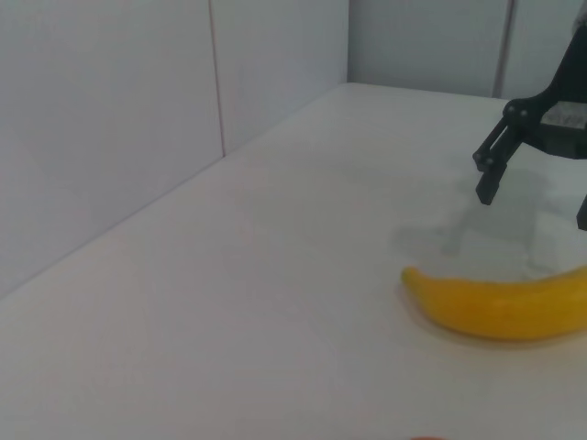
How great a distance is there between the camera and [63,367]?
382 millimetres

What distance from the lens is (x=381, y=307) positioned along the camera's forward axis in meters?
0.422

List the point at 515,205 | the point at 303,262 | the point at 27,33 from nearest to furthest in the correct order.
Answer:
the point at 27,33
the point at 303,262
the point at 515,205

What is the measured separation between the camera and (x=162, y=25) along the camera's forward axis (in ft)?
1.755

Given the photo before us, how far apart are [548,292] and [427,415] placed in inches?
4.85

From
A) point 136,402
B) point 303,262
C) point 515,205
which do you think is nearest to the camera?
point 136,402

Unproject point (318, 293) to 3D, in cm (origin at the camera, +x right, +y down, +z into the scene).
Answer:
(2.5, 5.6, 44.0)

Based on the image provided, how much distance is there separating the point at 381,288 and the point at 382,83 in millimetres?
591

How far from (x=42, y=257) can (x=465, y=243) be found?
1.192ft

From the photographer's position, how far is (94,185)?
1.650ft

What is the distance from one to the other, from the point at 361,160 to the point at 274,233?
0.193 metres

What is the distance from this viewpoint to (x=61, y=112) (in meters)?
0.454

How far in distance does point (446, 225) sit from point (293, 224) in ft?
0.470

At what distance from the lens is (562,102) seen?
0.397m

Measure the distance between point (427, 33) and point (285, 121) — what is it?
28.1 cm

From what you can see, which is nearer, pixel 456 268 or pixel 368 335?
pixel 368 335

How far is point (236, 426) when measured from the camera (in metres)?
0.331

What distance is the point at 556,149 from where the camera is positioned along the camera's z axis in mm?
411

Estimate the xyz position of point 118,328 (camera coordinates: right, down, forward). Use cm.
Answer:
(-12.4, 7.8, 41.5)

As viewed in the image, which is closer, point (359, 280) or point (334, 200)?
point (359, 280)

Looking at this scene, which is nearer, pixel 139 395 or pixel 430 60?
pixel 139 395

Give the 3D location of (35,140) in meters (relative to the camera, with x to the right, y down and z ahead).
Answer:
(-0.195, -0.064, 0.438)

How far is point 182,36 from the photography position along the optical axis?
56.2 centimetres
